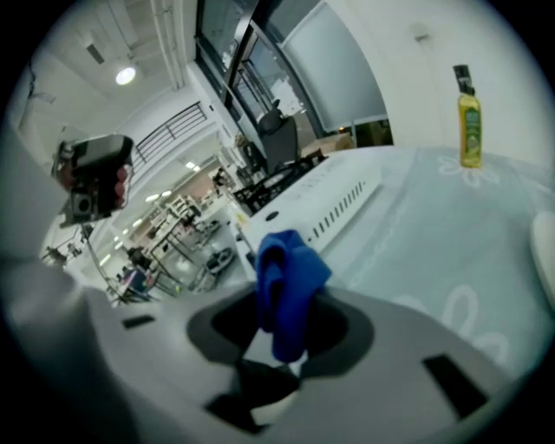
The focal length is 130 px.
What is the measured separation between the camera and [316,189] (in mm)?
172

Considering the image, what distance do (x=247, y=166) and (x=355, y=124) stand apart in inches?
91.06

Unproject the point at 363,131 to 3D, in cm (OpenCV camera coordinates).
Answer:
(100.2, -102.7, 123.3)

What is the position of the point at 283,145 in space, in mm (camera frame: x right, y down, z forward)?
(20, -468, 784)

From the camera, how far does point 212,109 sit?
2992mm

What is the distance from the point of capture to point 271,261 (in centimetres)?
9.9

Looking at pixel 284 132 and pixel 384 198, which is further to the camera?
pixel 284 132

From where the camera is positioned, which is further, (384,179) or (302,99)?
(302,99)

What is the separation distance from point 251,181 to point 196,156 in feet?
9.80

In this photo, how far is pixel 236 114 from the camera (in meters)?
2.96

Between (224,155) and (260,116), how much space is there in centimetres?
284.0

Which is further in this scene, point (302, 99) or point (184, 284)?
point (184, 284)

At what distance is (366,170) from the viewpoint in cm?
18.5

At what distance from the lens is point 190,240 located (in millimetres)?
3228

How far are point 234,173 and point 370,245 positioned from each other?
4.83m

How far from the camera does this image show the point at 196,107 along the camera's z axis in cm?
331.0

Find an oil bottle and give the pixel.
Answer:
(469, 108)

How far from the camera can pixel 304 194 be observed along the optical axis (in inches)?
6.93
